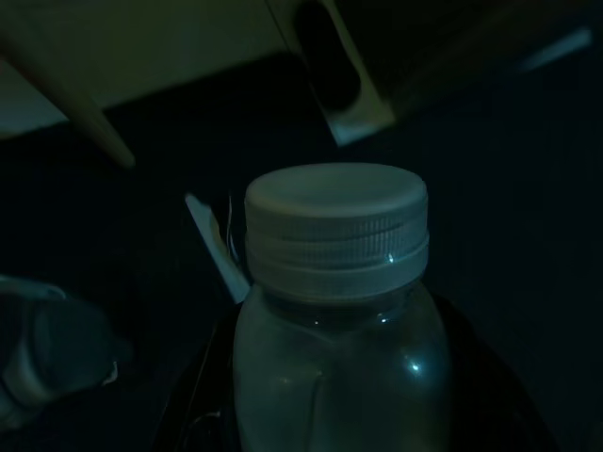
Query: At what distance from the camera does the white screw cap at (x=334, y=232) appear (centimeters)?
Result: 6.2 cm.
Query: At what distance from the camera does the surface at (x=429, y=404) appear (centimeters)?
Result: 7.0 cm.
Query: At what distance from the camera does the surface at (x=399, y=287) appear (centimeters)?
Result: 6.8 cm.
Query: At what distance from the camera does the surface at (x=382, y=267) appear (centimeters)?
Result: 6.5 cm.
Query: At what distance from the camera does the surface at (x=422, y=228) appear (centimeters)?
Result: 7.4 cm.
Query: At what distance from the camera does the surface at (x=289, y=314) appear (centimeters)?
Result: 6.9 cm.
